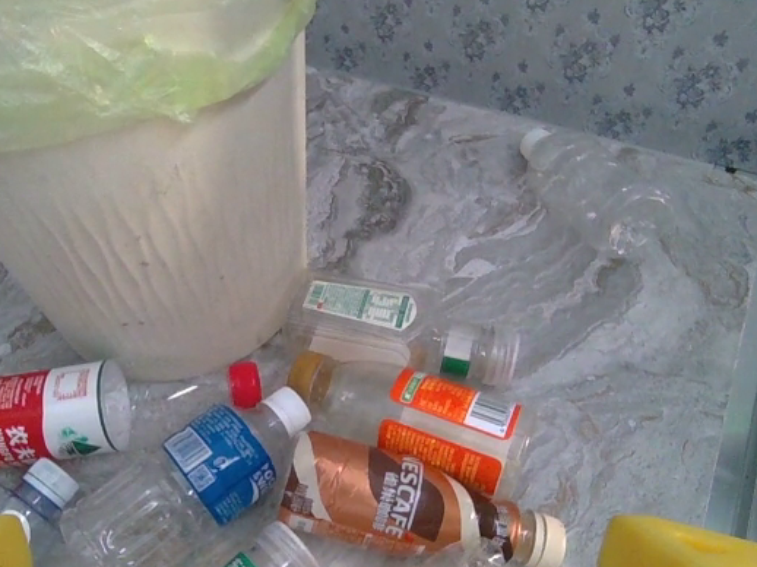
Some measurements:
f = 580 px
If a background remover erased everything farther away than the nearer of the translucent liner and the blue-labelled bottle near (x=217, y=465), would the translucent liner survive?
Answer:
yes
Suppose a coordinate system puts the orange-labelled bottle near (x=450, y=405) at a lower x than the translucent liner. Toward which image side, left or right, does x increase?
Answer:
left
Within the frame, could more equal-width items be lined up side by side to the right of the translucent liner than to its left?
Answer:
yes
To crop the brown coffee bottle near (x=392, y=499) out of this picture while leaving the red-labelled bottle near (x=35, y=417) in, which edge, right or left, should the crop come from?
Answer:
right
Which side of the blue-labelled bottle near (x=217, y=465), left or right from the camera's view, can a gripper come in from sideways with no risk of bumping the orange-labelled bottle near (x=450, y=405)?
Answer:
left
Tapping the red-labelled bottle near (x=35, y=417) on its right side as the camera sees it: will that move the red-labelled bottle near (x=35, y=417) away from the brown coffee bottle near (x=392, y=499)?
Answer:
yes
